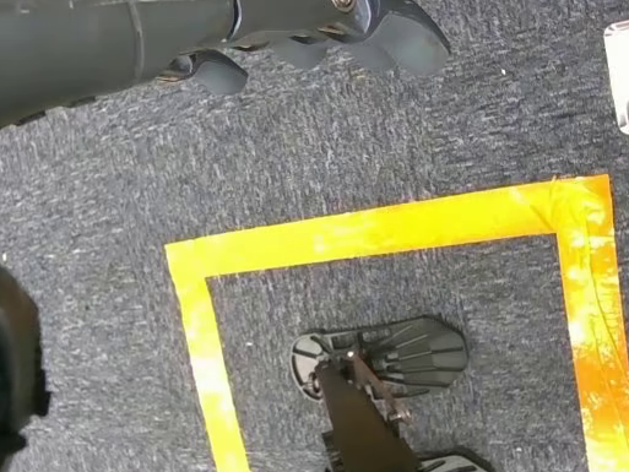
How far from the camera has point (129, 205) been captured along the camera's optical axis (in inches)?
27.58

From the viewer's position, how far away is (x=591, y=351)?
54.5 centimetres

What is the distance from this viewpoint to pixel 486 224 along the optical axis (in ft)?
1.830

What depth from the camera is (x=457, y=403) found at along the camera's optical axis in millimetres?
598

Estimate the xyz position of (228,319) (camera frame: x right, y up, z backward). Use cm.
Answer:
(-11.0, -10.7, -68.1)

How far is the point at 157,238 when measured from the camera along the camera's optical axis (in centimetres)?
69.5

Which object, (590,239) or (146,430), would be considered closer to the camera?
(590,239)

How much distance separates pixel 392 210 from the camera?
586 millimetres

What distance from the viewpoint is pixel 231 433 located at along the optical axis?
71.5cm

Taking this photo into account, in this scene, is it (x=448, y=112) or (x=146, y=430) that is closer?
(x=448, y=112)

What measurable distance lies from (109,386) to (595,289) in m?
0.650

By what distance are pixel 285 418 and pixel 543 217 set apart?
1.307 feet

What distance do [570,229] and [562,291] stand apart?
65mm

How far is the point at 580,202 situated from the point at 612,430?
0.243 m

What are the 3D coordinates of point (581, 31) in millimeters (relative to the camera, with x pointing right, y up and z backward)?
(257, 197, -501)

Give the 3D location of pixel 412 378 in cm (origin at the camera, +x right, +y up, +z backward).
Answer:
(11.2, -16.2, -60.3)

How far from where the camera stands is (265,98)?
61.2 cm

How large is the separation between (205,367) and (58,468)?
346 millimetres

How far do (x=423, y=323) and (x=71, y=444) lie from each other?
58.8 cm

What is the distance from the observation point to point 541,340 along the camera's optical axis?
1.842 feet
